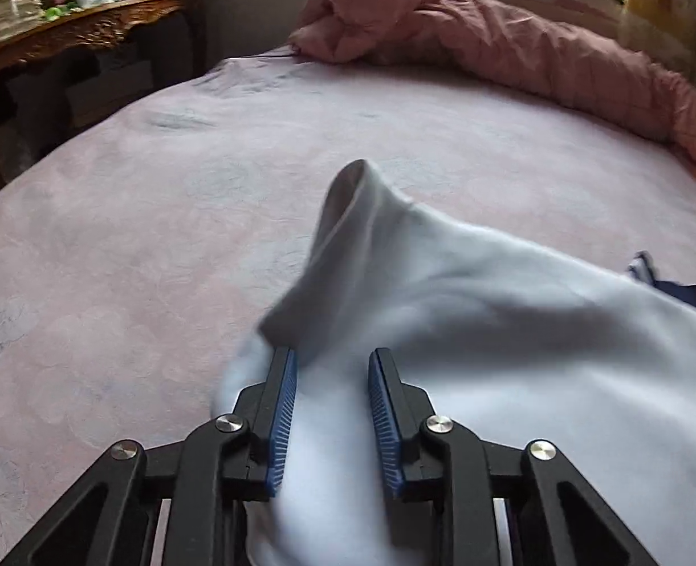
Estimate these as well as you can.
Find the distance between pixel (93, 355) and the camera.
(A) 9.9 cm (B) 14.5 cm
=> B
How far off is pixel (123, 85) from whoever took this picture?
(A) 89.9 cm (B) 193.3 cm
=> A
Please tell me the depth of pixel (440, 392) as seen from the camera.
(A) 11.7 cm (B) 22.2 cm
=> A
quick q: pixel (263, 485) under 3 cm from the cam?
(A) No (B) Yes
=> A
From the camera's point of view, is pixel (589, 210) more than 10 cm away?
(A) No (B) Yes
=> B
